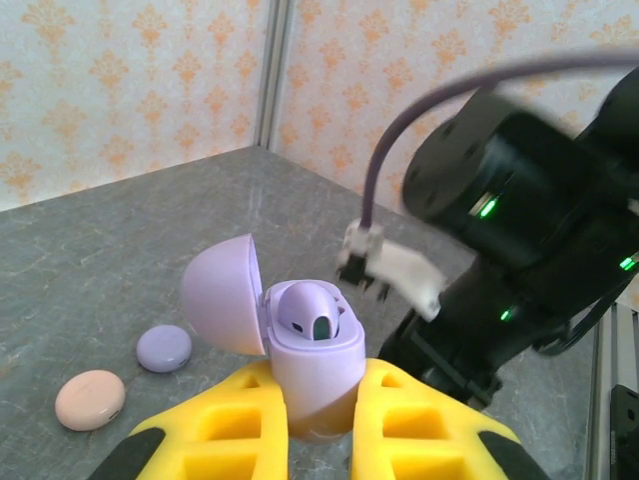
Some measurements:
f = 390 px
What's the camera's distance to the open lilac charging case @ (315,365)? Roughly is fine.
The z-distance from the camera to the open lilac charging case @ (315,365) is 0.07 metres.
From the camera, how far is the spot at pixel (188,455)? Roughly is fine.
Measured from the camera, the spot at pixel (188,455) is 0.06 metres away.
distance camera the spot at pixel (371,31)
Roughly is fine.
The distance between the camera and the spot at pixel (371,31) comes out to 0.69 metres.
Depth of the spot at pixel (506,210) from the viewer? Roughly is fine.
The distance between the camera and the spot at pixel (506,210) comes out to 0.17 metres.
